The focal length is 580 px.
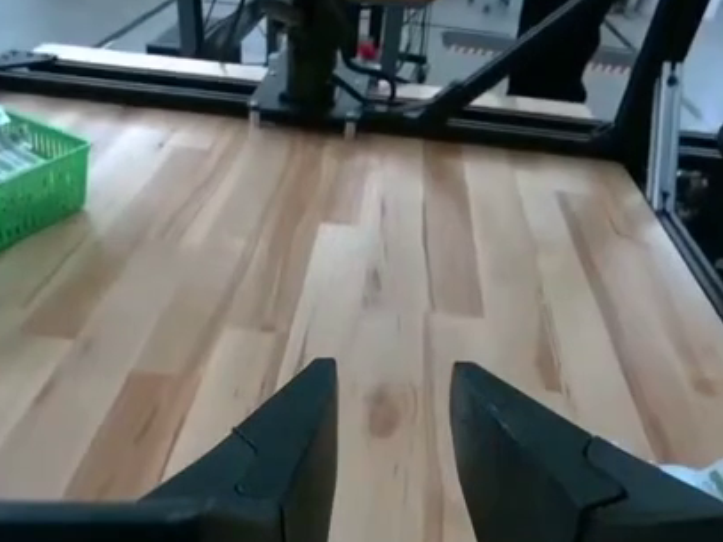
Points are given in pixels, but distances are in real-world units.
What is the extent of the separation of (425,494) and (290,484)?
0.249 m

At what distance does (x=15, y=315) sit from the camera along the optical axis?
0.367 metres

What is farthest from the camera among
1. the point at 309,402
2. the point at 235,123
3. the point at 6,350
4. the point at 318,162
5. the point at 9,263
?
the point at 235,123

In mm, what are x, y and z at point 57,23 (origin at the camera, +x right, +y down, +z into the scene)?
(-1996, -1620, 3769)

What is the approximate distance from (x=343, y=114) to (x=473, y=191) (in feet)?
0.574

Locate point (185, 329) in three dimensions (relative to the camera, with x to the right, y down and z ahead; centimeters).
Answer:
(-11.5, 3.8, 37.3)

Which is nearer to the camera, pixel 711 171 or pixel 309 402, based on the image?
pixel 309 402

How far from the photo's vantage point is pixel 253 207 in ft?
1.658

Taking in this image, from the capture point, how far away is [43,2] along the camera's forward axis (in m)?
4.125

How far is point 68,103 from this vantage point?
651 mm

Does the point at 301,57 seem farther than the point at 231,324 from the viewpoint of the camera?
Yes

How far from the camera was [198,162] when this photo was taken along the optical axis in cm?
56.5

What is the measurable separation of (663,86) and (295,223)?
1.325 ft

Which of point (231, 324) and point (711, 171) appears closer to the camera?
point (231, 324)

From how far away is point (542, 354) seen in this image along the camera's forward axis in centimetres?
38.4

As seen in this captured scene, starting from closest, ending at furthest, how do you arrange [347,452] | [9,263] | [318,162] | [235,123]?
1. [347,452]
2. [9,263]
3. [318,162]
4. [235,123]

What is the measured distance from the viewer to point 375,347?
0.376 meters

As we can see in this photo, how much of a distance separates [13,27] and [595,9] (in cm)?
408.3

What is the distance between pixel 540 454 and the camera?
2.76 inches

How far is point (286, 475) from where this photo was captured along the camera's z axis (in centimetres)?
6.3

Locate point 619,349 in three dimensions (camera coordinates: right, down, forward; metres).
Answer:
(0.177, 0.054, 0.397)

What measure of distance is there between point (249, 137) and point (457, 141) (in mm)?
231

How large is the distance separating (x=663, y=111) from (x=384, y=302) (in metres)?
0.387
